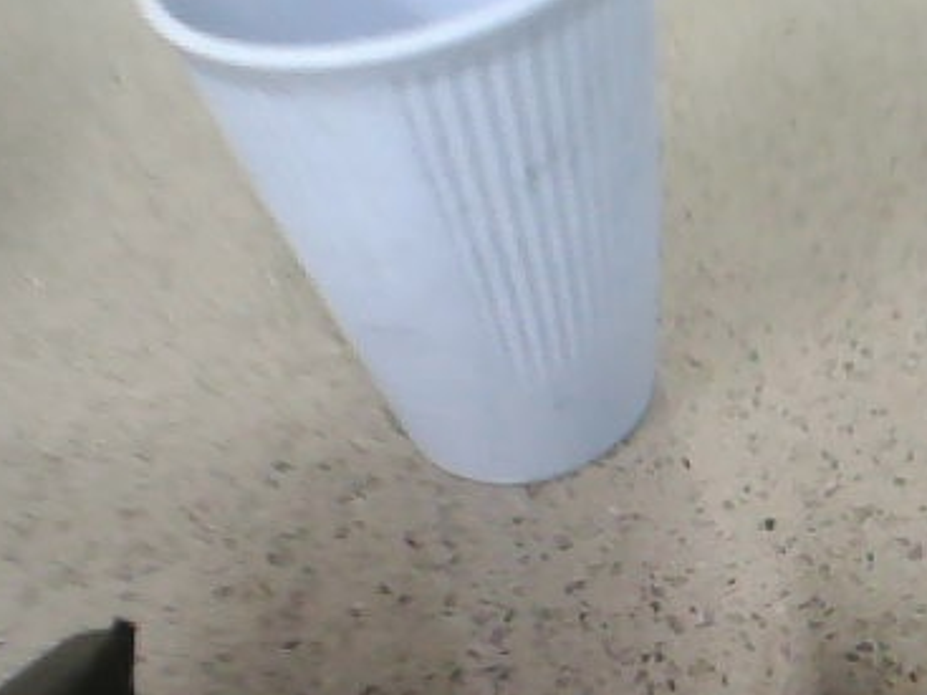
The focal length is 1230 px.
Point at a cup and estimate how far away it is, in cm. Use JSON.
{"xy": [402, 8], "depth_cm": 23.4}
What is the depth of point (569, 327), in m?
0.217
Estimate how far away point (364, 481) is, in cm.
25.8
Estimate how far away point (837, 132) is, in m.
0.319
